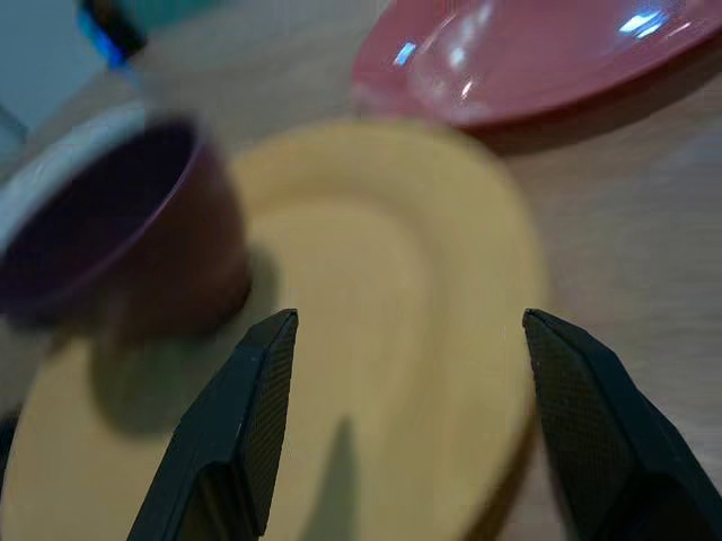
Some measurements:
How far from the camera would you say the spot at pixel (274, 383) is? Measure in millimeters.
Approx. 86 mm

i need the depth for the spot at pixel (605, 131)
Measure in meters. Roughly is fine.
Approx. 0.17 m

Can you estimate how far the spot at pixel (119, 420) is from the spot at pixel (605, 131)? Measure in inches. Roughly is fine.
Approx. 8 in

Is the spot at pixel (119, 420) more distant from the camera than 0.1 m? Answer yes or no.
Yes

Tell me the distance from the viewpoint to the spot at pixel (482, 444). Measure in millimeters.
Approx. 108 mm

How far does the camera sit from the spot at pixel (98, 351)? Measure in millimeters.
Approx. 211 mm

